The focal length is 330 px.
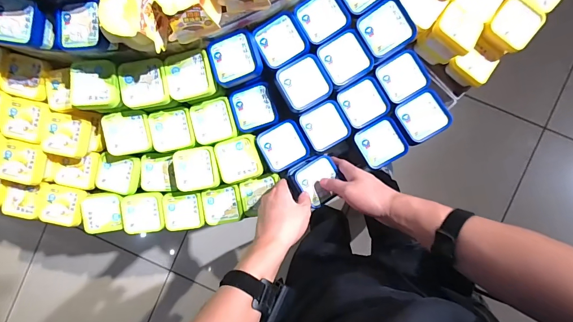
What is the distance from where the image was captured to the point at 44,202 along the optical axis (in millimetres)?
613

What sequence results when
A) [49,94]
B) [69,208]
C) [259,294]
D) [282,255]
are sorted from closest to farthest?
[259,294] → [282,255] → [49,94] → [69,208]

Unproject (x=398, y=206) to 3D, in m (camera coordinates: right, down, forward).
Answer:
(0.150, 0.061, 0.436)

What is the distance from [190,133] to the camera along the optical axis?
0.560 m

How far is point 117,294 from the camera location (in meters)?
1.419

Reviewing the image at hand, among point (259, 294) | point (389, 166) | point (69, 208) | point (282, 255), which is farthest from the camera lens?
point (389, 166)

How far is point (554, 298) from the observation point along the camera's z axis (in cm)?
30.3

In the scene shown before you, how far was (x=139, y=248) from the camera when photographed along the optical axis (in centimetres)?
140.9

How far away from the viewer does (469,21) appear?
0.538 metres

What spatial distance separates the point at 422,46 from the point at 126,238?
1.346 metres

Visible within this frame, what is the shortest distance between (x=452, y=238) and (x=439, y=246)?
0.024 m

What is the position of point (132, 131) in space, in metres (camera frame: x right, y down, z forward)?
(-0.260, -0.050, 0.550)

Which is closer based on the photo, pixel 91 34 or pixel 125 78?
pixel 91 34

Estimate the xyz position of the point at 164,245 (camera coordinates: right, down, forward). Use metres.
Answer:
(-0.531, 0.370, 1.419)

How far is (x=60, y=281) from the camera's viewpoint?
140.5cm

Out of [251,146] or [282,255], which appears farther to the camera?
[251,146]

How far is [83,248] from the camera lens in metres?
1.404

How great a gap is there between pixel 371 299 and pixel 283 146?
26.1 centimetres

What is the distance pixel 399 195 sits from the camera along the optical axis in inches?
17.33

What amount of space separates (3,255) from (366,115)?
1703 mm

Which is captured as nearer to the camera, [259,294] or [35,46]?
[259,294]

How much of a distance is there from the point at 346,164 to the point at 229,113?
214 mm

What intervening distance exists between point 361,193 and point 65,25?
0.481 metres
